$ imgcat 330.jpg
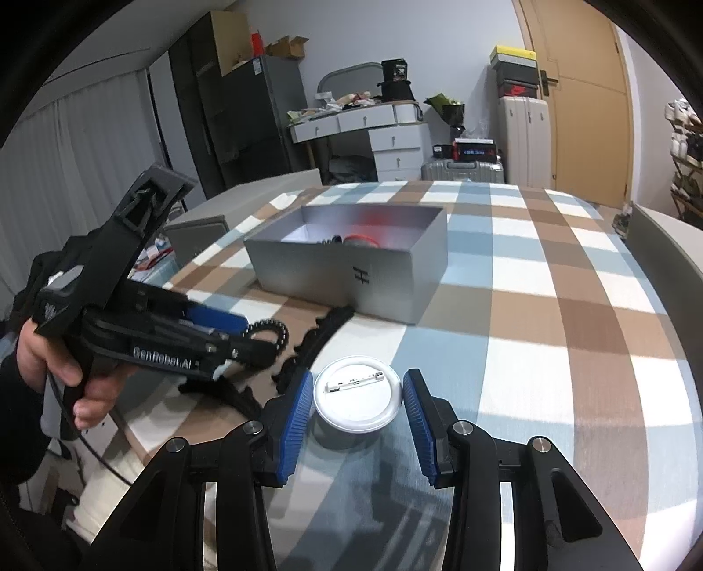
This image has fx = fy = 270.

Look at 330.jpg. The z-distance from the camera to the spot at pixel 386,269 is 18.7 cm.
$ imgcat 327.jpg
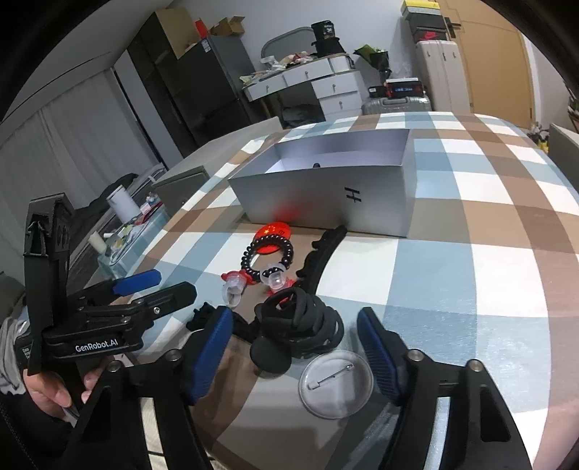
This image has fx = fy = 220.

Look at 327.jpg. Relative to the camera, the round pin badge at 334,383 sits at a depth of 11.0 cm.
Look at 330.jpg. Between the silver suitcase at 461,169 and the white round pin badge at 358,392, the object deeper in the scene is the silver suitcase.
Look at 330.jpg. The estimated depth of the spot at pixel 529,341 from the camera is 17.0 cm.
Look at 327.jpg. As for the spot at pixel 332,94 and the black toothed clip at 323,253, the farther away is the spot at pixel 332,94.
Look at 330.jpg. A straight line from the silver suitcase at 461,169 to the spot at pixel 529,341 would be 139.0 cm long.
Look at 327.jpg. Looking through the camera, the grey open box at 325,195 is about 18.0 cm away.
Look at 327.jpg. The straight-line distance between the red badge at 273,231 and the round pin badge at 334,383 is 15.8 cm.
